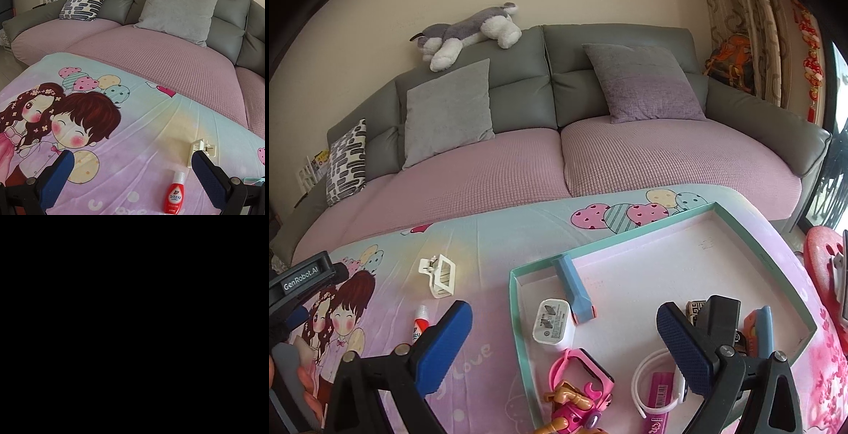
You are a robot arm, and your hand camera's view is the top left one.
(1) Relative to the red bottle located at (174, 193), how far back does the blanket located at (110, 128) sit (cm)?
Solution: About 8.3 cm
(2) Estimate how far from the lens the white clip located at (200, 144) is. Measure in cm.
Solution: About 20.3 cm
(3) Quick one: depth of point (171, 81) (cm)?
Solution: About 39.2 cm
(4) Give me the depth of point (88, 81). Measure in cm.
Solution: About 34.0 cm
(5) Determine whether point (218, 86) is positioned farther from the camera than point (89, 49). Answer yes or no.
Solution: No
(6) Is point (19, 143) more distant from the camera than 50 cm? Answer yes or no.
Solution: No
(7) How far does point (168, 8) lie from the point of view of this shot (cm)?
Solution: About 58.5 cm
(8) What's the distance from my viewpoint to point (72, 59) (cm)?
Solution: About 41.6 cm
